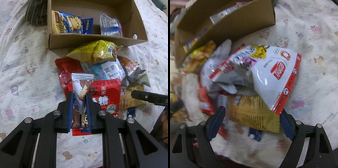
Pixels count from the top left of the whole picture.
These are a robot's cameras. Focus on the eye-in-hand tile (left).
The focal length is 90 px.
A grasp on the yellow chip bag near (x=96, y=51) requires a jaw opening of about 4.0 cm.
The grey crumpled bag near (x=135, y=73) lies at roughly 20.9 cm from the camera.
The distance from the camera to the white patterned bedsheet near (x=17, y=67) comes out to 18.3 cm.
